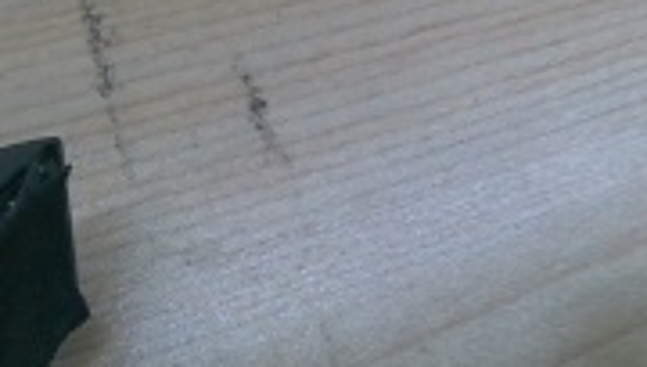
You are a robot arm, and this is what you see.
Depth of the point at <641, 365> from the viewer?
Close to 4.4 in.

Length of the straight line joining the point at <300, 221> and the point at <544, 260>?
It comes to 1.4 in.

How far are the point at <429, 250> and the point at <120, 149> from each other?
Around 1.9 in, point to point.

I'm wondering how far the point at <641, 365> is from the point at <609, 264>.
approx 0.6 in

